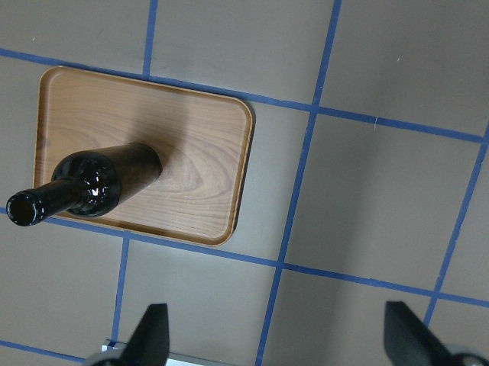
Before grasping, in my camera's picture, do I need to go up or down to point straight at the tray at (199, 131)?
up
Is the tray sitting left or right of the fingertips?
left
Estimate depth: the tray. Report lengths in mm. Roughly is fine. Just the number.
509
